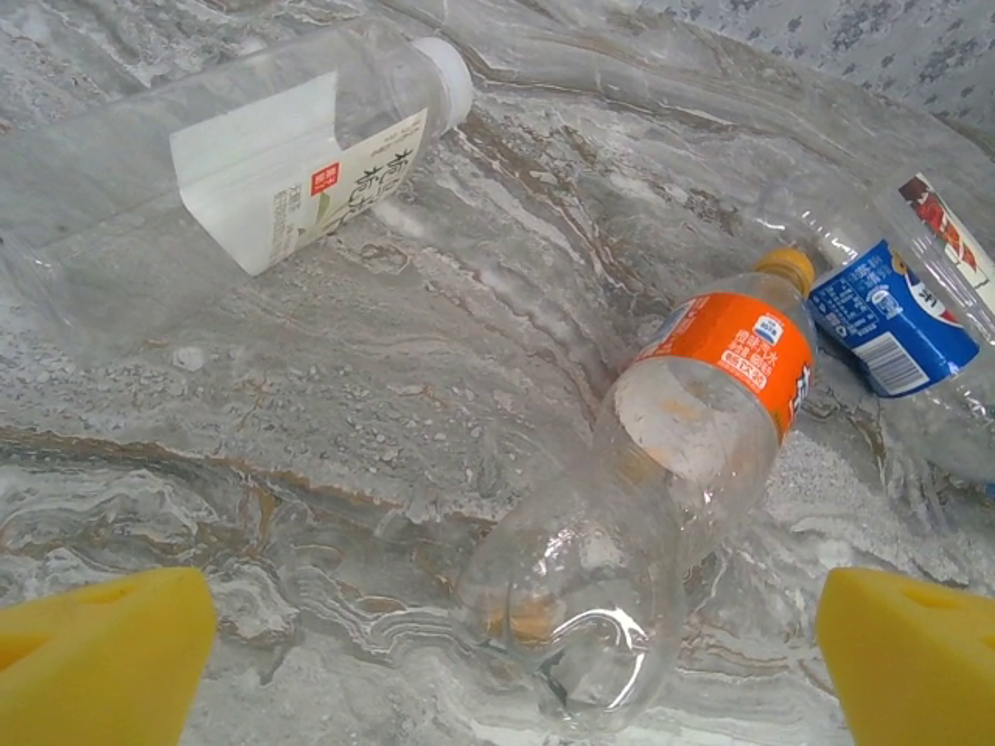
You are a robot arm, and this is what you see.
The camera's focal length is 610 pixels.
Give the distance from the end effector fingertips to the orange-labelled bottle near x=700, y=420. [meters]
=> 0.145m
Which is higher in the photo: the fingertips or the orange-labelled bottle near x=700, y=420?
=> the orange-labelled bottle near x=700, y=420
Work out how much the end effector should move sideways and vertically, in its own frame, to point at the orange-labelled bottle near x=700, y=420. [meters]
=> right 0.067m, then down 0.038m
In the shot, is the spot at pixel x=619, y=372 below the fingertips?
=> no
